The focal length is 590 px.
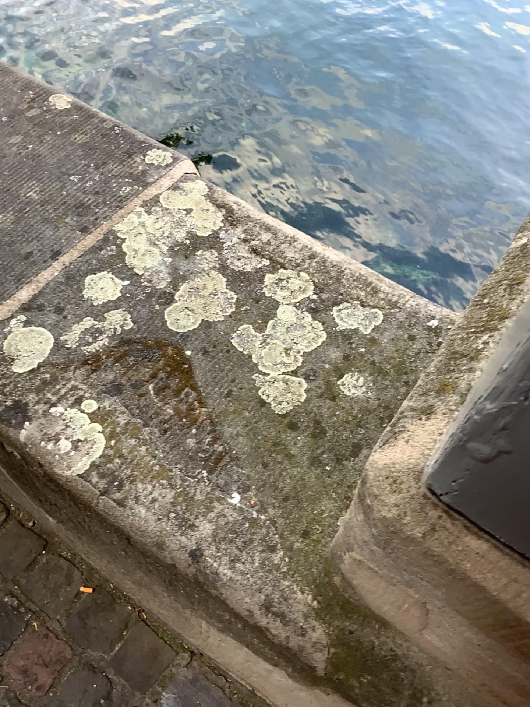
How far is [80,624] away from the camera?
1.11m

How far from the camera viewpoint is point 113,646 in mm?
1090

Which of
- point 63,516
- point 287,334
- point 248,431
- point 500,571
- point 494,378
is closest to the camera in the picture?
point 494,378

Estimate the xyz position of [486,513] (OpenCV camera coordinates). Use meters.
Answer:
(0.11, 0.08, 0.30)

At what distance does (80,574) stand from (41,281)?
70 cm

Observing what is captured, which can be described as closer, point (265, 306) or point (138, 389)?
point (138, 389)

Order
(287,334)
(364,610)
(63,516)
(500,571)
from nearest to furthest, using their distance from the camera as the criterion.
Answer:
(500,571) → (364,610) → (287,334) → (63,516)

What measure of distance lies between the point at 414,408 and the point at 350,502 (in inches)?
3.1

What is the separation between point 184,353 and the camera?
2.11 feet

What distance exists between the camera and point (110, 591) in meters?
1.14

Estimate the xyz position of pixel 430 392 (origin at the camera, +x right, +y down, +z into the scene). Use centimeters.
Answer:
(11, 3, 38)

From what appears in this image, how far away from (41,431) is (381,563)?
367 millimetres

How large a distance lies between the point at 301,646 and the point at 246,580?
7cm

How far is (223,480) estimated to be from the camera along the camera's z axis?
0.57 metres

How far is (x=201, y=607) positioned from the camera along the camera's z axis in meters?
0.69

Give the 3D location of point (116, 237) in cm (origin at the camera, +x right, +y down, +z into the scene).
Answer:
(-19, -14, 73)

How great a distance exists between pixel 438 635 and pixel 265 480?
205 millimetres

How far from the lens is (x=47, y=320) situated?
66 cm

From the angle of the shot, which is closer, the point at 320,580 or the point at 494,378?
the point at 494,378

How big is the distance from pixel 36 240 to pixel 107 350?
0.63 feet

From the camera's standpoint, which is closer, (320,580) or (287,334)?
(320,580)

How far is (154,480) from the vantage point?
1.84 ft

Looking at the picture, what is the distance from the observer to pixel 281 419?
606 millimetres
